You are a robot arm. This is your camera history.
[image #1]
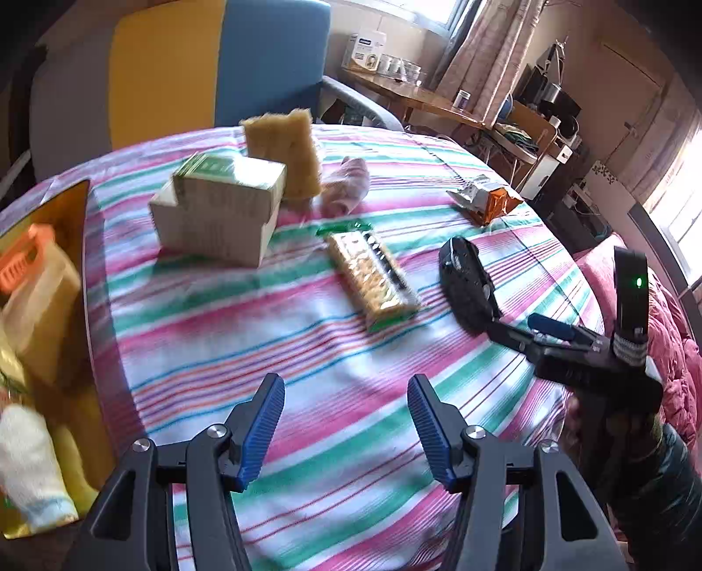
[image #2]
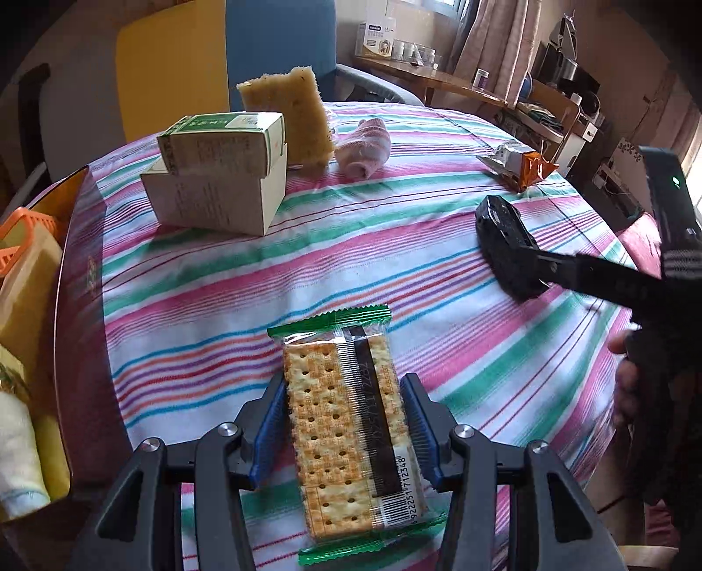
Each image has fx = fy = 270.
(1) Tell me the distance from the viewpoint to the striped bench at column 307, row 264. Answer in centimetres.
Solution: 16.1 centimeters
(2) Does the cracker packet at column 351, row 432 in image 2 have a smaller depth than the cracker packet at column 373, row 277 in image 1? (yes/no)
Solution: yes
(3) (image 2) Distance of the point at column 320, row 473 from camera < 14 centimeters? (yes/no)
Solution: yes
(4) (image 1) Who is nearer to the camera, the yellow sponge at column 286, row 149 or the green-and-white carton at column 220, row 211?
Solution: the green-and-white carton
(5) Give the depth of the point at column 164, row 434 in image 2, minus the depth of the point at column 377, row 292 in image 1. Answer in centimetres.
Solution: -9.8 centimeters
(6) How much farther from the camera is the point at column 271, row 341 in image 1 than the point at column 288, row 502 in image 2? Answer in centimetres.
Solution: 8.1 centimeters
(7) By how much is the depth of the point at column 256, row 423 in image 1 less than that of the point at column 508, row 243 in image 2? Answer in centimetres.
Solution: 8.1 centimeters
